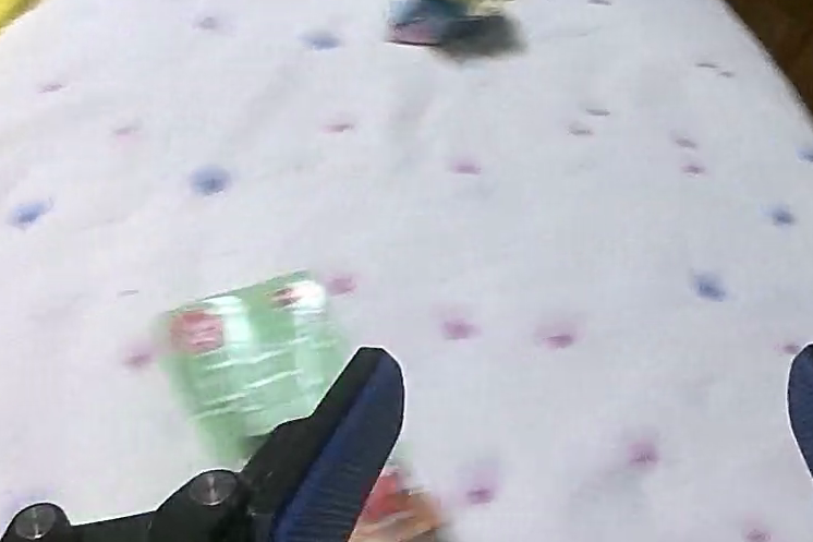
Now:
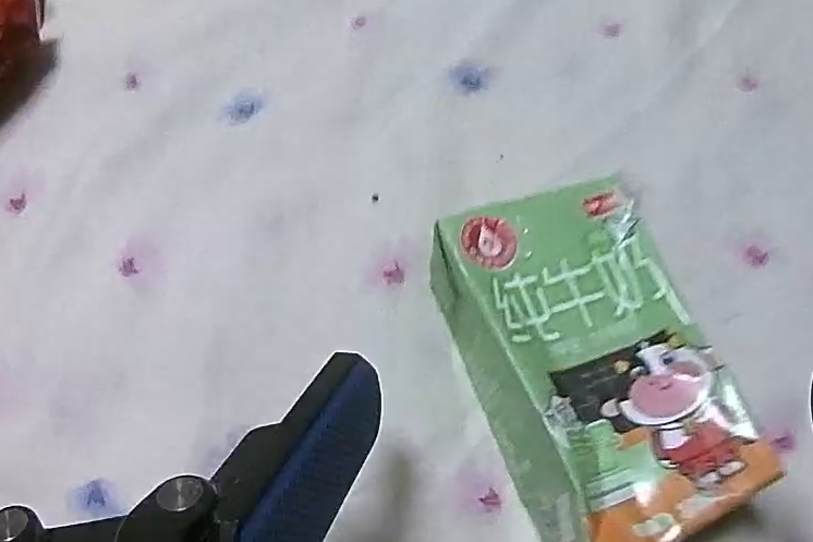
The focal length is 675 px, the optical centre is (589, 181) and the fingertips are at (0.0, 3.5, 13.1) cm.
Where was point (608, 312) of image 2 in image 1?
[295, 387]
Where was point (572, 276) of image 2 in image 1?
[267, 357]
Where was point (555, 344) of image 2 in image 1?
[250, 415]
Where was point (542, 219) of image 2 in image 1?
[244, 310]
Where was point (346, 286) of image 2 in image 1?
[101, 370]
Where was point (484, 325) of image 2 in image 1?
[192, 402]
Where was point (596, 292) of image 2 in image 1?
[287, 370]
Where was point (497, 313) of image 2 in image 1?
[195, 392]
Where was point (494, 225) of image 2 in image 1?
[201, 316]
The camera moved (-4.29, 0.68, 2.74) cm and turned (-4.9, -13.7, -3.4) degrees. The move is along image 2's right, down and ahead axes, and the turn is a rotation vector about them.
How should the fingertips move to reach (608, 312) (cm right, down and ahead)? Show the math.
In image 1: (295, 387)
Lens distortion: too large to triangulate
Depth by eye ≈ 14.5 cm
Right of the camera = (x - centre x) * depth / focal length = (608 - 589) * 14.5 / 675 = 0.4 cm
Down from the camera = (y - centre y) * depth / focal length = (312 - 181) * 14.5 / 675 = 2.8 cm
From the fingertips = (right, down, depth) - fingertips = (0.4, 2.8, 14.5) - (0.0, 3.5, 13.1) = (0.4, -0.7, 1.4) cm
Between the fingers? no
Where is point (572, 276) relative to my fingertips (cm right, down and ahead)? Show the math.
In image 1: (267, 357)
Lens distortion: too large to triangulate
Depth by eye ≈ 14.8 cm
Right of the camera = (x - centre x) * depth / focal length = (572 - 589) * 14.8 / 675 = -0.4 cm
Down from the camera = (y - centre y) * depth / focal length = (276 - 181) * 14.8 / 675 = 2.1 cm
From the fingertips = (right, down, depth) - fingertips = (-0.4, 2.1, 14.8) - (0.0, 3.5, 13.1) = (-0.4, -1.4, 1.7) cm
Between the fingers? no
